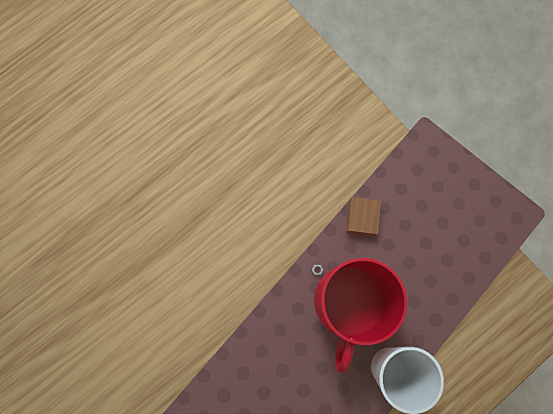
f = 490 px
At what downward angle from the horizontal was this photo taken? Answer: 79°
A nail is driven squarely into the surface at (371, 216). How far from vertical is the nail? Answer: 0°
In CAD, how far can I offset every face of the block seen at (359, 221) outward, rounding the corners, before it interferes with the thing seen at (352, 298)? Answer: 41 millimeters
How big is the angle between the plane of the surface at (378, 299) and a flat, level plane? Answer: 1°
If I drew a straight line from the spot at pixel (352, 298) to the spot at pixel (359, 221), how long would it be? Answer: 99 millimeters
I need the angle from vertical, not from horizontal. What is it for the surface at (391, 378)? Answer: 90°
